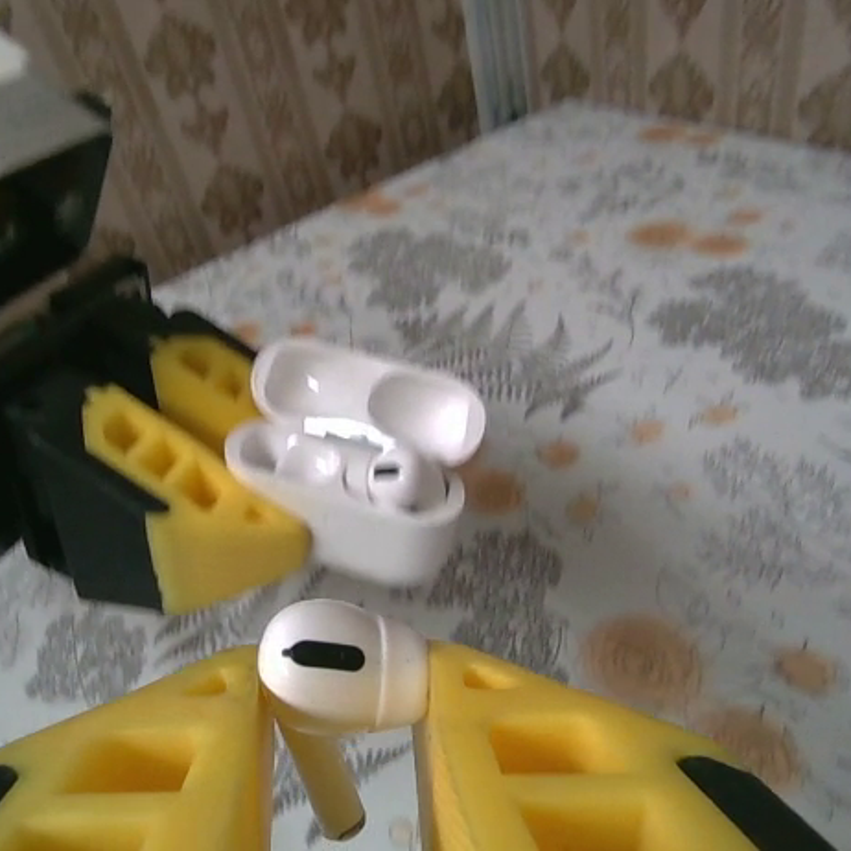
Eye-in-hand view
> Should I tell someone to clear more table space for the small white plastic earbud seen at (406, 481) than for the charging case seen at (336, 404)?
No.
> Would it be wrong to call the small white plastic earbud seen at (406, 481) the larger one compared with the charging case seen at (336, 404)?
Yes.
